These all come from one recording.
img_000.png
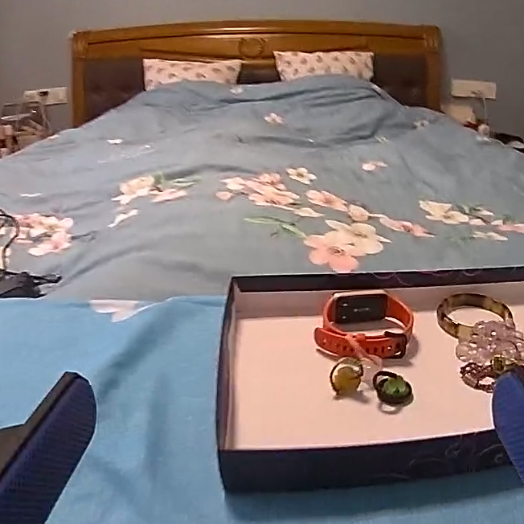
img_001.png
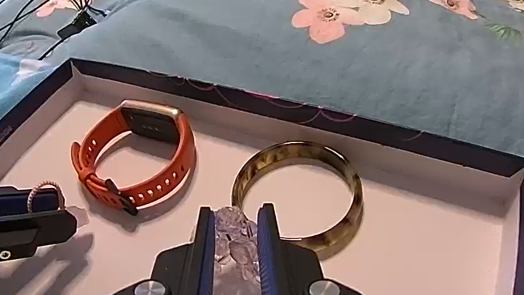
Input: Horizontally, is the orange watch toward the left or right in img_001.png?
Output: Left
